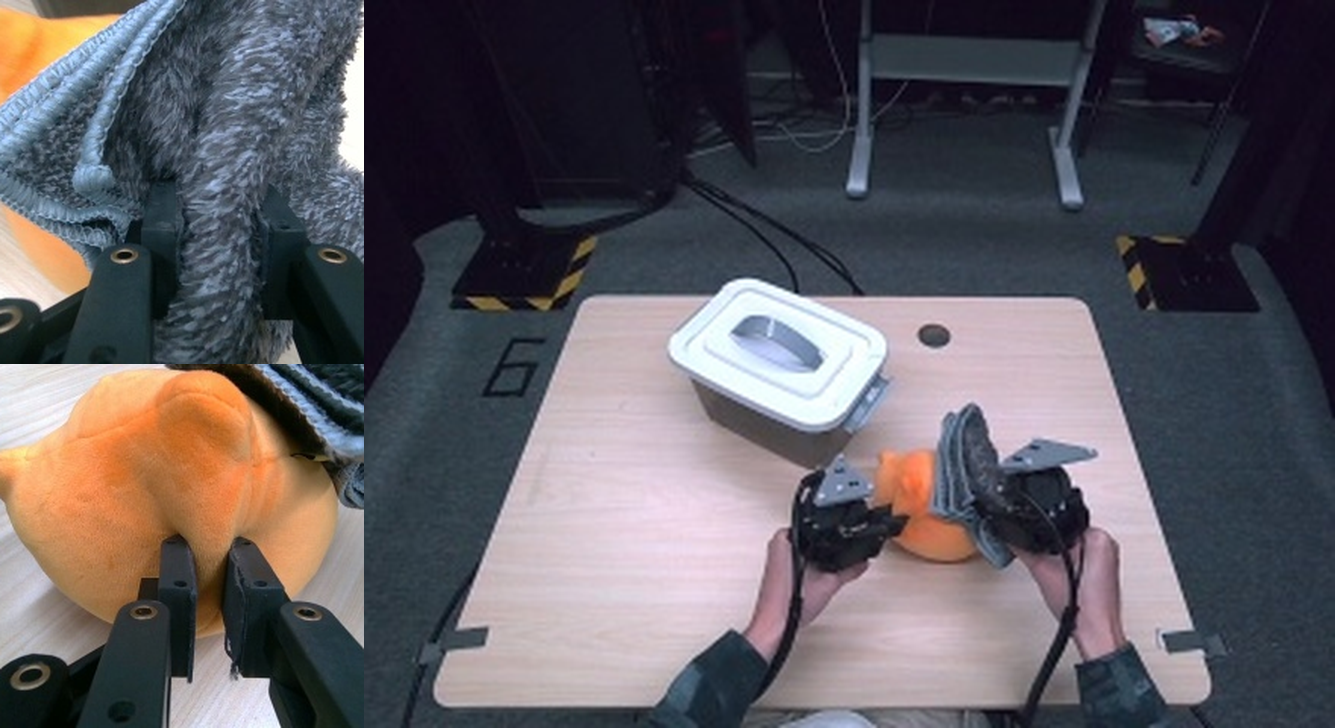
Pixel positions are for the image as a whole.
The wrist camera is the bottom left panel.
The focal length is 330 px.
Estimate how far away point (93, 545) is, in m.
0.107
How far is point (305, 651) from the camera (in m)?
0.059
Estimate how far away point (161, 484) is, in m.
0.094
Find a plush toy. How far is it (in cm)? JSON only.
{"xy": [159, 493], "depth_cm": 9.6}
